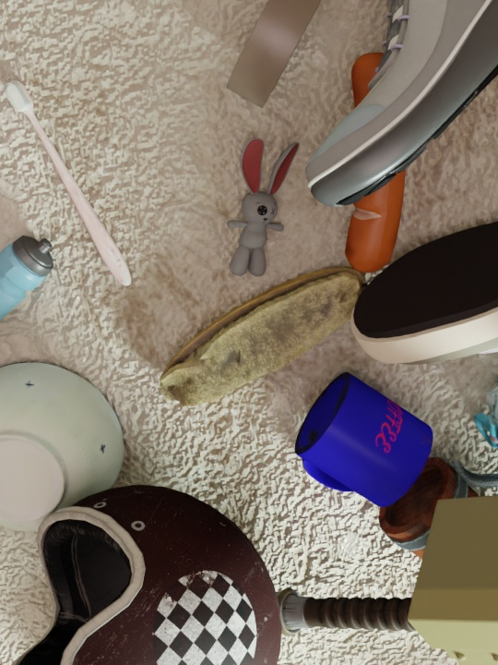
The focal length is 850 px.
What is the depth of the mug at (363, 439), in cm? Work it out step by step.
Edges: (308, 411), (415, 480)
True size parallel to the image plane ~ 10.7 cm
Size in the image = sqrt((415 - 308)**2 + (480 - 411)**2) = 127 px
Depth = focal length * true size / size in the image = 850 * 10.7 / 127 = 71.6 cm
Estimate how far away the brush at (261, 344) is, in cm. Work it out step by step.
Edges: (164, 395), (364, 276)
True size parallel to the image plane ~ 19.0 cm
Size in the image = sqrt((364 - 164)**2 + (395 - 276)**2) = 233 px
Depth = focal length * true size / size in the image = 850 * 19.0 / 233 = 69.3 cm
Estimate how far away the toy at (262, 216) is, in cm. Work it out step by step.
Edges: (262, 140), (239, 275)
True size parallel to the image plane ~ 10.8 cm
Size in the image = sqrt((262 - 239)**2 + (275 - 140)**2) = 137 px
Depth = focal length * true size / size in the image = 850 * 10.8 / 137 = 67.0 cm
